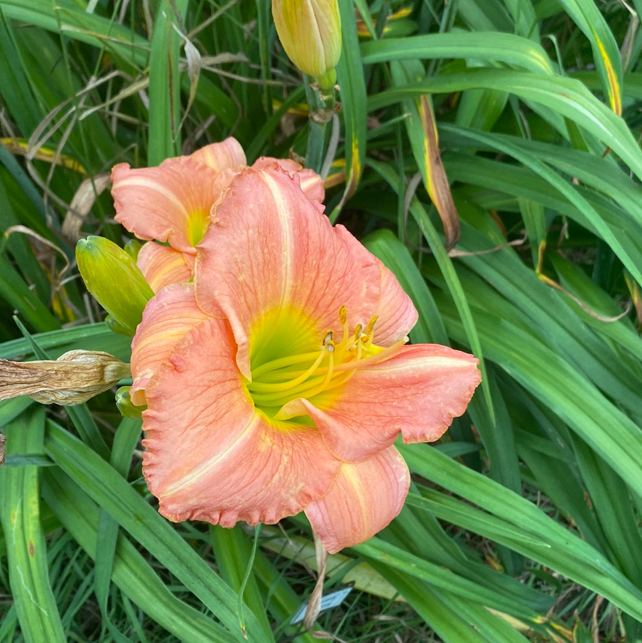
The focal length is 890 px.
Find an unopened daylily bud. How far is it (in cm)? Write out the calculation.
Position in the image: (113, 281)
Endpoints: (87, 237), (139, 322)
Apparent size = √((139 − 87)² + (322 − 237)²) = 100 px
Physical size ≈ 4.2 cm
Distance from the camera = focal length × physical size ÷ apparent size = 890 × 4.2 ÷ 100 = 37.4 cm
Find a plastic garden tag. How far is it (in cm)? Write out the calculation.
Position in the image: (324, 604)
Endpoints: (290, 621), (351, 589)
Apparent size = √((351 − 290)² + (621 − 589)²) = 69 px
Physical size ≈ 3.6 cm
Distance from the camera = focal length × physical size ÷ apparent size = 890 × 3.6 ÷ 69 = 46.4 cm
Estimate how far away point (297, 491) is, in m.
0.35
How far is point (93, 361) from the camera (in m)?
0.39
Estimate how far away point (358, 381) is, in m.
0.39
